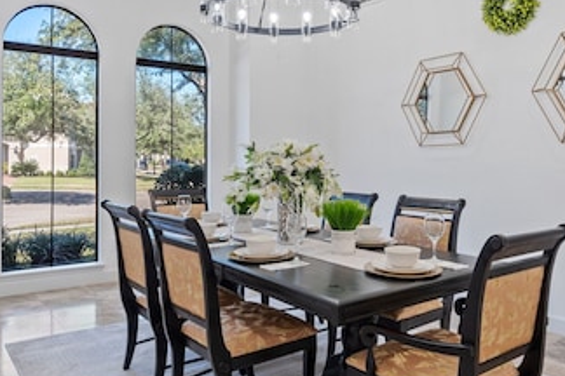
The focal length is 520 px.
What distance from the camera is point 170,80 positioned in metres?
5.47

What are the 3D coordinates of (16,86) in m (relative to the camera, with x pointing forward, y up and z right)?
(4.73, 0.93, -2.39)

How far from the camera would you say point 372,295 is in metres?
1.92

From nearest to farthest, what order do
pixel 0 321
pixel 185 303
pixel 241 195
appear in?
pixel 185 303 < pixel 241 195 < pixel 0 321

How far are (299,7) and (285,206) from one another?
3.64m

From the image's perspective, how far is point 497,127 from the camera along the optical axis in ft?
12.9

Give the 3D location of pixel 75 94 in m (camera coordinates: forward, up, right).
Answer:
(4.99, 0.90, -1.96)

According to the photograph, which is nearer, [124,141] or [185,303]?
[185,303]

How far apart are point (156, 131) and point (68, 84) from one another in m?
0.93

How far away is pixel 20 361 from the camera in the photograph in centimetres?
325

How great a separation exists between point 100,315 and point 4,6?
9.19 ft

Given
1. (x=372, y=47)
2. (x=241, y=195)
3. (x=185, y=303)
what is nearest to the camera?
(x=185, y=303)

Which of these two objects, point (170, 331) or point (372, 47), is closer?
point (170, 331)

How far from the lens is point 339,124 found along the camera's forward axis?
5456 millimetres

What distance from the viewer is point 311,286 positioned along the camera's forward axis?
205 cm

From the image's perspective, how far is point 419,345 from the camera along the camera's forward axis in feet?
5.67

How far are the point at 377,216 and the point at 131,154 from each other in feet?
8.20

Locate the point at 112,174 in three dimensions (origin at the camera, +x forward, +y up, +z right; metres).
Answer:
(5.12, 0.14, -1.64)

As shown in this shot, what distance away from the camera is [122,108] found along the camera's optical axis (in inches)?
202

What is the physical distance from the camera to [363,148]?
5159mm

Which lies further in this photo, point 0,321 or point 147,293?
point 0,321

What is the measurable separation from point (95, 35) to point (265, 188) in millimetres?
3207

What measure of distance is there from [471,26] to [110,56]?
334 cm
